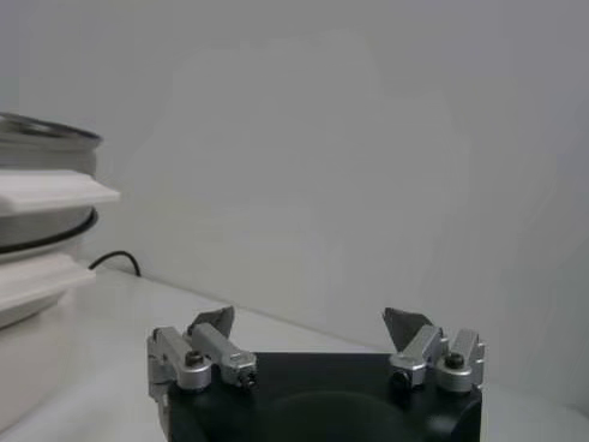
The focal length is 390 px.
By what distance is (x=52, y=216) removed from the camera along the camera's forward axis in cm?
27.9

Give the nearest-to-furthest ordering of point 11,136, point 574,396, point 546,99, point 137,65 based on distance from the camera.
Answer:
point 11,136 → point 546,99 → point 574,396 → point 137,65

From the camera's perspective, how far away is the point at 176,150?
0.58m

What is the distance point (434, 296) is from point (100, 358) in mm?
399

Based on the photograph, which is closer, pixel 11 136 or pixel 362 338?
pixel 11 136

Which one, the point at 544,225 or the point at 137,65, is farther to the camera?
the point at 137,65

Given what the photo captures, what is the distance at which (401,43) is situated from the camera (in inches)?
18.68

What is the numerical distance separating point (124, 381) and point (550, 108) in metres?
0.54

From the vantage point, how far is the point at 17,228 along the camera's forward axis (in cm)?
25.1

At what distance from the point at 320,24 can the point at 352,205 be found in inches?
9.22

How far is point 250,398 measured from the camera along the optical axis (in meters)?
0.14

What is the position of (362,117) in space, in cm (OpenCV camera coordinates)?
(8.7, -13.1, 49.9)

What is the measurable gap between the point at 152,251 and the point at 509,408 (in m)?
0.53

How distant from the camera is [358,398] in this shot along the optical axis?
0.14m

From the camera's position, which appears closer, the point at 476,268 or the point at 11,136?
the point at 11,136

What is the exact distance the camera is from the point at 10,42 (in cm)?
64.2

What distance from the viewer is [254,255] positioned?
567mm

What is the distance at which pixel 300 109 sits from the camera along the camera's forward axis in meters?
0.52

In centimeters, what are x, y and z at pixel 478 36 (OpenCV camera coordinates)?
(21.1, -21.1, 45.0)

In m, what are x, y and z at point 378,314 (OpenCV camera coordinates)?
(0.113, 0.126, 0.531)

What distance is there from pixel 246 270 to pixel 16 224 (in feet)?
1.15

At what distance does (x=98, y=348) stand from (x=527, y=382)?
1.685 ft

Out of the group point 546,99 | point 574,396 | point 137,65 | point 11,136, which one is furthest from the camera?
point 137,65
